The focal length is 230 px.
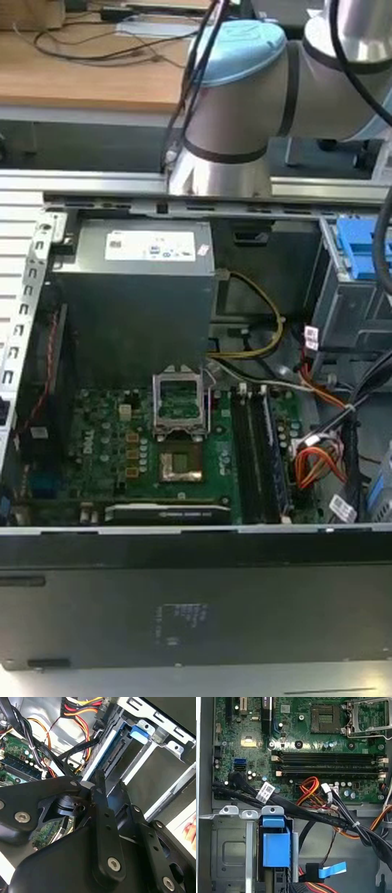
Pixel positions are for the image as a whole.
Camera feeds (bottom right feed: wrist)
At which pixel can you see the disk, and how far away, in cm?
(275, 846), 17.6 cm

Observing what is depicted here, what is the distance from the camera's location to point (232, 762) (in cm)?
31.3

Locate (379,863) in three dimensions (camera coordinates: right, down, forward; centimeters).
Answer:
(10.7, 8.6, 29.6)

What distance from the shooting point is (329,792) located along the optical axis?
26.7 centimetres

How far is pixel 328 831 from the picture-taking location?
0.345 m

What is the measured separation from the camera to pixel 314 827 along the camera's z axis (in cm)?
34.2

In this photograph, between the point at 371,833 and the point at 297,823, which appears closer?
the point at 371,833

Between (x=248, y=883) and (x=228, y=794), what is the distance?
4.84 inches

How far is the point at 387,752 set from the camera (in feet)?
1.173

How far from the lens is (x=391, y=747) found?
1.177ft

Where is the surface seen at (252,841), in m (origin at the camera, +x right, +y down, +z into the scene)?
(-0.033, 0.037, 0.177)

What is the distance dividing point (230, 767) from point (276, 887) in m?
0.190

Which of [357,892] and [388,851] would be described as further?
[357,892]

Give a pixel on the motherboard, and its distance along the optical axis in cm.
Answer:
(311, 741), 33.3 cm

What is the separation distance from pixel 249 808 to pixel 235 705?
147mm

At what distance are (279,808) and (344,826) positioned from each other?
13.0 cm

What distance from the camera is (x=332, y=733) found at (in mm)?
335

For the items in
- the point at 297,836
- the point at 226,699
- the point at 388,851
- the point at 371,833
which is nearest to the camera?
the point at 297,836

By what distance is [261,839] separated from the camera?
180mm
